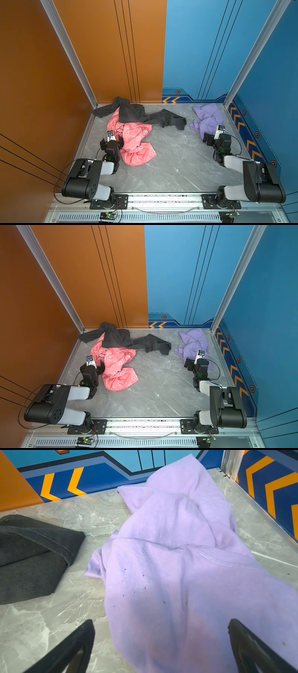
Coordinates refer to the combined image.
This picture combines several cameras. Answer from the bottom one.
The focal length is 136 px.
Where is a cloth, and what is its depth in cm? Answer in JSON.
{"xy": [171, 557], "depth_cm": 16.3}
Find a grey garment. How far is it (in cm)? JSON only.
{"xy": [20, 557], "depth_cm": 19.1}
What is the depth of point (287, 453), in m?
0.27
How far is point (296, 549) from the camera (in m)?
0.21
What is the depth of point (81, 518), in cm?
32.5
